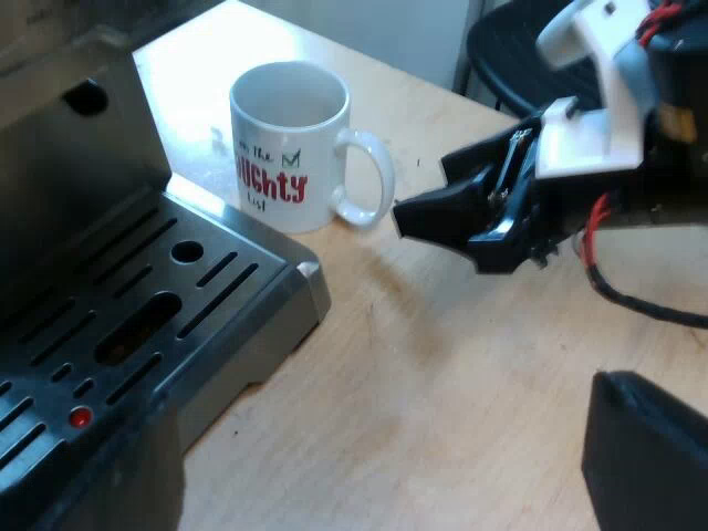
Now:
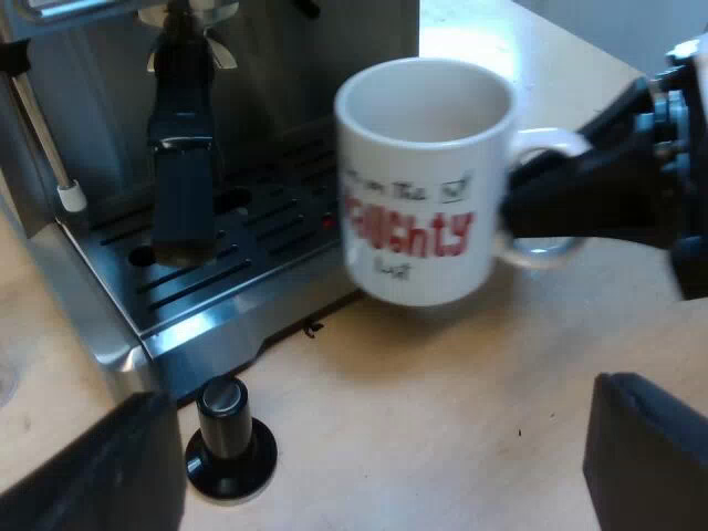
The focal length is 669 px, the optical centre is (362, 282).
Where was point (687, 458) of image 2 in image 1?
on the gripper
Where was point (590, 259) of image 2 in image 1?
[416, 341]
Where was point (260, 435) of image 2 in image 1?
out of view
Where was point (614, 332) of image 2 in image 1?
[461, 433]
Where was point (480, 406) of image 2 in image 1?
out of view
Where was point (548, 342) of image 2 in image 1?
[393, 473]
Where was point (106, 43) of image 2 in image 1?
out of view
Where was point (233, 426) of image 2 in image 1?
out of view
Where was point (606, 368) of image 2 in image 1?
[463, 488]
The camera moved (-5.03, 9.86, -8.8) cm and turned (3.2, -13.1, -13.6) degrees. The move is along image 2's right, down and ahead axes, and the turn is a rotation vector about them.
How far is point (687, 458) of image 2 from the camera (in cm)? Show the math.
In image 1: it moves with the camera, so can't triangulate
Depth by eye ~ 8.8 cm
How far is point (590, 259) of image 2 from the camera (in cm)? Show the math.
In image 1: (416, 341)
Lens distortion: small
With the camera's turn undone = (416, 341) rotated by (-3.2, 13.1, 13.6) degrees = (554, 412)
Shift in y = 412 - 259 = 153 px
Pixels from centre = 412 - 282 = 130 px
Depth = (focal length * move down - pixels from centre * move ahead) / shift = (669 * 9.86 - 130 * (-8.8)) / 153 = (6596.34 - (-1144)) / 153 = 7740.34 / 153 = 50.6 cm
